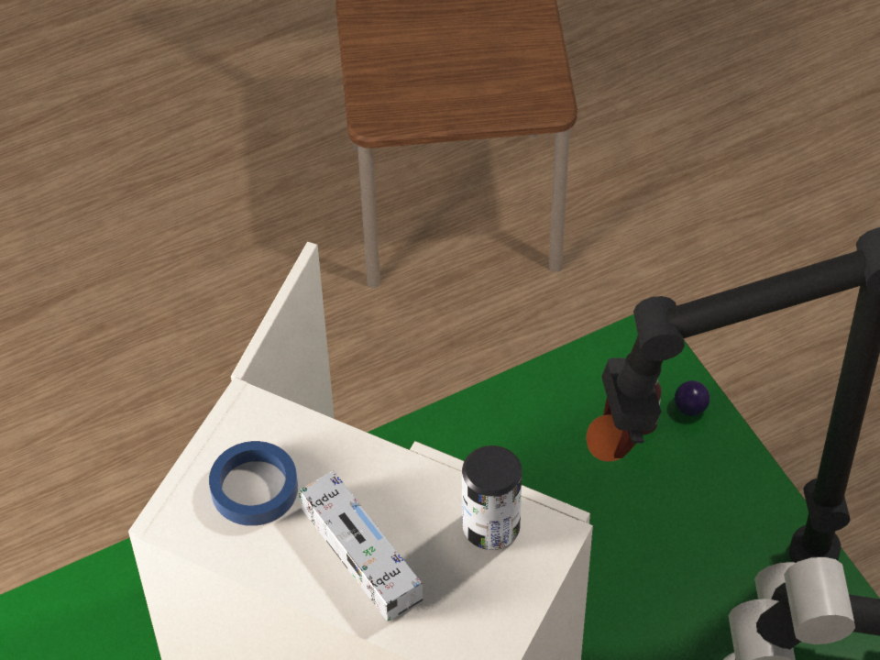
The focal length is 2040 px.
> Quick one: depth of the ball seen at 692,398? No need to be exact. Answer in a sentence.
The distance between the camera and the ball seen at 692,398 comes out to 3.2 m.
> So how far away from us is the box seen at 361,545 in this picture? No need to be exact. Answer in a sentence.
The box seen at 361,545 is at a depth of 2.3 m.
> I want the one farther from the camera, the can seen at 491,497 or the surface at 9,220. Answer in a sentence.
Of the can seen at 491,497 and the surface at 9,220, the camera is farther from the surface at 9,220.
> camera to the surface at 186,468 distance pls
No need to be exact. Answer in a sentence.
From the viewpoint of this photo, the surface at 186,468 is 2.4 m away.
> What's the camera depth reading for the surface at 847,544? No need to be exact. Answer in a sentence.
Seen from the camera, the surface at 847,544 lies at a depth of 3.8 m.
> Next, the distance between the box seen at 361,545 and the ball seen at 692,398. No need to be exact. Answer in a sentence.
The 3D distance between the box seen at 361,545 and the ball seen at 692,398 comes to 1.1 m.
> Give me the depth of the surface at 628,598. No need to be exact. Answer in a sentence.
The camera sees the surface at 628,598 at a depth of 3.1 m.
